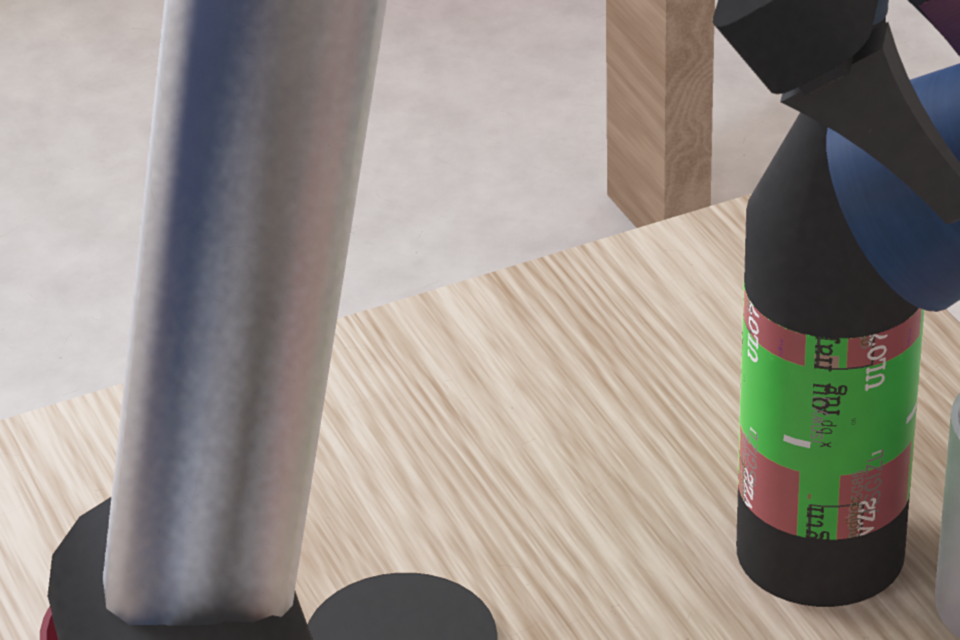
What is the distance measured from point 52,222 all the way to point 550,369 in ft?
4.996

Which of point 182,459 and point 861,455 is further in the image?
point 861,455

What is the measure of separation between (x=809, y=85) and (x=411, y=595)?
0.445m

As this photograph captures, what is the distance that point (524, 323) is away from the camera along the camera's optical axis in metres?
1.422

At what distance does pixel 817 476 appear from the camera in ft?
3.956

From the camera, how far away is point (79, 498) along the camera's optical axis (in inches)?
52.20

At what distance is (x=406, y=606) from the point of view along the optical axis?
125.4 centimetres

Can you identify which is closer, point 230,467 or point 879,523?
point 230,467

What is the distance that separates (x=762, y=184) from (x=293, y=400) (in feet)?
1.071

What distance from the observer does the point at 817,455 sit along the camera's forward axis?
1199 millimetres

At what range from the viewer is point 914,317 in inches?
46.18

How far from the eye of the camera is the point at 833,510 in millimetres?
1216

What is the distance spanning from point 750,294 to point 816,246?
0.167ft

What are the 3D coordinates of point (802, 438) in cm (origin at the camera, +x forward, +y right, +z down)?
(119.6, 13.6, 5.0)

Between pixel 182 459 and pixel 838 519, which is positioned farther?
pixel 838 519

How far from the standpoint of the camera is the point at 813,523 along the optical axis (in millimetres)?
1222

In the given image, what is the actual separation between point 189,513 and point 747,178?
1990 millimetres

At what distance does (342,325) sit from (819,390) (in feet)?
1.069

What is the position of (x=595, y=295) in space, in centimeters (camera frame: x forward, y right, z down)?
(143.8, 5.9, -1.2)

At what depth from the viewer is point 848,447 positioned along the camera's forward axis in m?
1.195

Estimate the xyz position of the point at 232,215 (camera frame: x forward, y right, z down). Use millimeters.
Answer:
(849, -74, -31)
